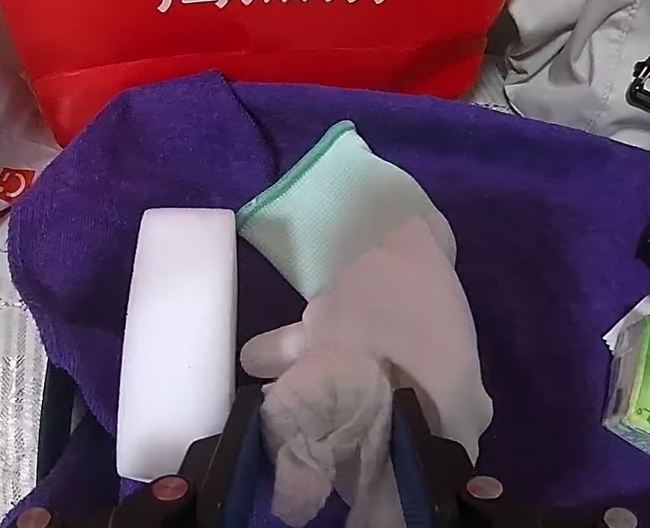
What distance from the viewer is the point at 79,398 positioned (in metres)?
0.129

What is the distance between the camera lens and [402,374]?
12.5 centimetres

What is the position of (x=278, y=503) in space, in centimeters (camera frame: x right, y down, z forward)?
(-1.2, 6.0, 10.4)

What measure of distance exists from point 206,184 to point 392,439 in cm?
12.8

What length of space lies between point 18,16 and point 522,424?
0.867 ft

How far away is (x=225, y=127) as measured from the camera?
0.610ft

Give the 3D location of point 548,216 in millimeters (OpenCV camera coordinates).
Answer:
(118, -26, 223)

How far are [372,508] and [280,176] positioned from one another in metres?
0.142

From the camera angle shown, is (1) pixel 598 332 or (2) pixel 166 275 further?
(1) pixel 598 332

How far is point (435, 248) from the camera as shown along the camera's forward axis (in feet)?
0.521

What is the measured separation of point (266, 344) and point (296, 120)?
10.5 centimetres

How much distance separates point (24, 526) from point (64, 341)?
0.079 m

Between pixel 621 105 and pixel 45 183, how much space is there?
0.922ft

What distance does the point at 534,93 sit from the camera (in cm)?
24.9

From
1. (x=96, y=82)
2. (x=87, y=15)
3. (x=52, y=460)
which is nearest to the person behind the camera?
(x=52, y=460)

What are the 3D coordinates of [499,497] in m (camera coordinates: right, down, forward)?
(0.030, 0.040, 0.068)

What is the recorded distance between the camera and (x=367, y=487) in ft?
0.344

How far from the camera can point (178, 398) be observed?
0.106 metres

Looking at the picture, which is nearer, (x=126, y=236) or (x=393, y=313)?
(x=393, y=313)

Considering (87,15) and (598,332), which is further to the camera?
(598,332)

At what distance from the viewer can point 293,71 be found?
0.197 m

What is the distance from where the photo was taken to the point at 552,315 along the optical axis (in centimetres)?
19.4

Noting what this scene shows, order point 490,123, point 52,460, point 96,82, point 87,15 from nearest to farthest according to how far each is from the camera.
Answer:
point 52,460, point 87,15, point 96,82, point 490,123
